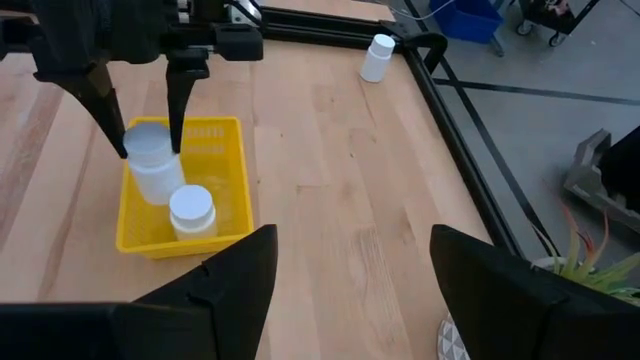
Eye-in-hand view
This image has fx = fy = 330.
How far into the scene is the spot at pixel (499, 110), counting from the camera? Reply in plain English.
It's about 2.14 metres away.
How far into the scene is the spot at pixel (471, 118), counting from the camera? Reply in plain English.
It's about 2.01 metres away.
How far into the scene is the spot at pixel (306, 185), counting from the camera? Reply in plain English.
It's about 0.41 metres away.
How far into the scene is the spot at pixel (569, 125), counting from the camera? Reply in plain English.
It's about 2.22 metres away.
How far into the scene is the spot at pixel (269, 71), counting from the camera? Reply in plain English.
It's about 0.52 metres away.
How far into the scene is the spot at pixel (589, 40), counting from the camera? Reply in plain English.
It's about 3.13 metres away.
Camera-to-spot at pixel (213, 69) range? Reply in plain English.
It's 0.49 metres away.
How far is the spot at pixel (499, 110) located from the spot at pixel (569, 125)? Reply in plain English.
I'd say 0.55 metres.
